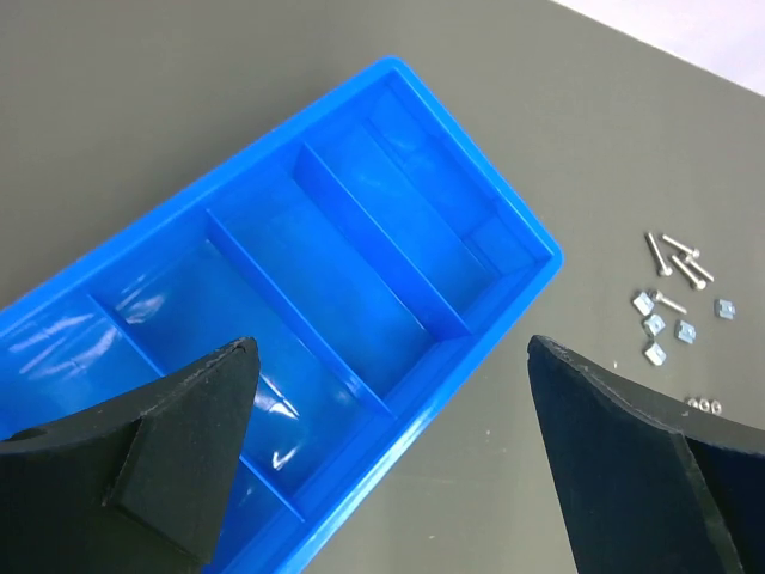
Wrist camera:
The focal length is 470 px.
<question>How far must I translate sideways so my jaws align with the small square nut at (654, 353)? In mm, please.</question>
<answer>264 millimetres to the right</answer>
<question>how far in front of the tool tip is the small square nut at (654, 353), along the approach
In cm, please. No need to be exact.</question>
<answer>17 centimetres</answer>
